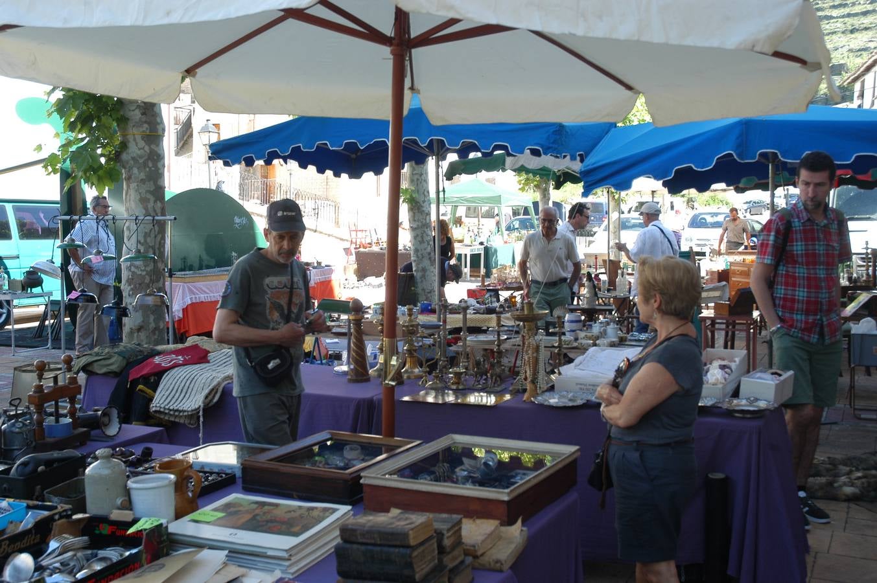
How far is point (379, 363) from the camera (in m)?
4.633
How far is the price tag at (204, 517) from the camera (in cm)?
221.3
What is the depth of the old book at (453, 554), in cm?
189.6
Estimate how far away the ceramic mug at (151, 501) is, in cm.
216.0
